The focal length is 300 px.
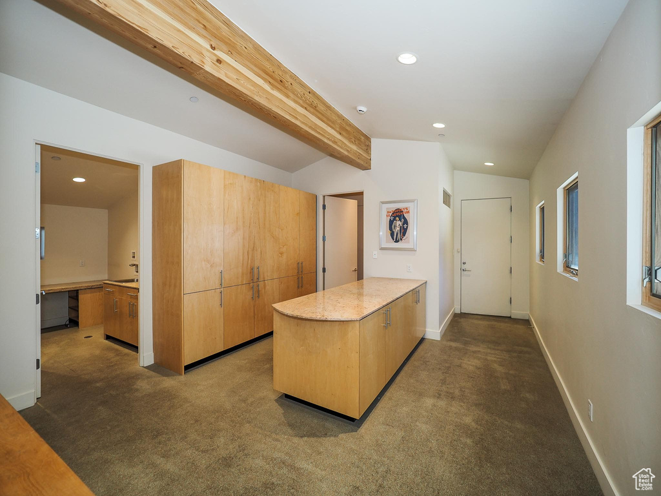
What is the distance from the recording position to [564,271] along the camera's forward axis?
9.48ft

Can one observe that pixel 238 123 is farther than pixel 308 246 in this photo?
No

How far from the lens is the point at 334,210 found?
17.6ft

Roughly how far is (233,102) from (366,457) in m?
3.26

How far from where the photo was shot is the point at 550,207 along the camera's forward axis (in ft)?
10.9

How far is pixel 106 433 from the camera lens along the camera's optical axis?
2.14m

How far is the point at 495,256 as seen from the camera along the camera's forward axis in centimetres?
546

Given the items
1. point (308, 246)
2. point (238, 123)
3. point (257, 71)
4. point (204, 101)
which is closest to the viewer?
point (257, 71)

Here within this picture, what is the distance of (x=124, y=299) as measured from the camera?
3824 millimetres

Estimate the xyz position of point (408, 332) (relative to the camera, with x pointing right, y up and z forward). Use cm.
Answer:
(88, -95, 341)

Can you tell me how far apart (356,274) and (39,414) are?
4715mm

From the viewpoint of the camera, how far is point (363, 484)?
1.69 meters

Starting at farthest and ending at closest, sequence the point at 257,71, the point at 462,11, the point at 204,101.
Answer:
the point at 204,101, the point at 257,71, the point at 462,11

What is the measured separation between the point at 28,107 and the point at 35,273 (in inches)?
52.5

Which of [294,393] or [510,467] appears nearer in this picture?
[510,467]

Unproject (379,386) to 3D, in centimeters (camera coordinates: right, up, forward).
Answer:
(41, -117, 256)

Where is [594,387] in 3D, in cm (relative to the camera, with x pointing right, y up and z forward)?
(159, -84, 184)

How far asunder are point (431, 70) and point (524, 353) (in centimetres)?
334

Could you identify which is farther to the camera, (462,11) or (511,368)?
(511,368)

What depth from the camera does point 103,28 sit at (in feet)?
6.72

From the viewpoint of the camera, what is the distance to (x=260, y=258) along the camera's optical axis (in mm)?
4047

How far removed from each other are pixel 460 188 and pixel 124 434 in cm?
579

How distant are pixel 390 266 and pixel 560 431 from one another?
266 centimetres
